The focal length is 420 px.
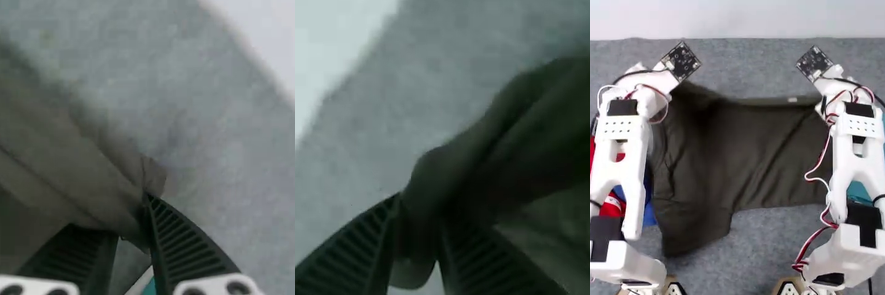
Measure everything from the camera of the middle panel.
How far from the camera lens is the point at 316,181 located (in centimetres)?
35.8

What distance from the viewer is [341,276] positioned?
0.318ft

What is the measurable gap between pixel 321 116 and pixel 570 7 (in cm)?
22.8

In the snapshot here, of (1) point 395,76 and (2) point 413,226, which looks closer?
(2) point 413,226

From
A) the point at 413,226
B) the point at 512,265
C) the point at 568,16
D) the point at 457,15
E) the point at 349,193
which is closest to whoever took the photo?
the point at 512,265

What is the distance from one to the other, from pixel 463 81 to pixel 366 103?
0.09 meters

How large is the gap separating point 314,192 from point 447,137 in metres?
0.14

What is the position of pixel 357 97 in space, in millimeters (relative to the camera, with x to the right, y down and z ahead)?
(-71, -41, 345)

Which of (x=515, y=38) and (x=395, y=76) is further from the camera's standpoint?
(x=395, y=76)

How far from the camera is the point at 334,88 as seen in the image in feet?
1.20

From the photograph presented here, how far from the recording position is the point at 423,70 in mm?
307

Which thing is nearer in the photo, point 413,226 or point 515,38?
point 413,226

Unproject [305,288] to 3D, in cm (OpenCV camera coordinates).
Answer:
(-3.0, 3.1, 9.2)

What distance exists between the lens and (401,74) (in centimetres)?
31.9

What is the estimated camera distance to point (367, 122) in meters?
0.33

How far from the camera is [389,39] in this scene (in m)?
0.34

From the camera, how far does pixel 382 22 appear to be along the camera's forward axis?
0.34m

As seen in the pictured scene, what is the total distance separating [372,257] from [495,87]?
0.599ft

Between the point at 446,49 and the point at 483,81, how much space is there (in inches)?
1.70

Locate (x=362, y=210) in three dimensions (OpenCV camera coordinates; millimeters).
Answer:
(-62, 48, 320)

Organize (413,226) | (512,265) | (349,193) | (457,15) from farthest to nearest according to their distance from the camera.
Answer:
(349,193), (457,15), (413,226), (512,265)

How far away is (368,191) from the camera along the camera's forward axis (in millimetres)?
320

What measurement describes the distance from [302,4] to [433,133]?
0.464 ft
